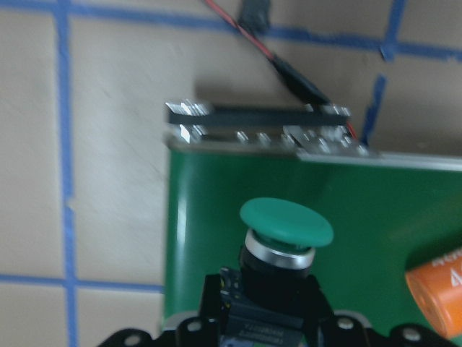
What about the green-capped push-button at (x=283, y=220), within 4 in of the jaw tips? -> yep
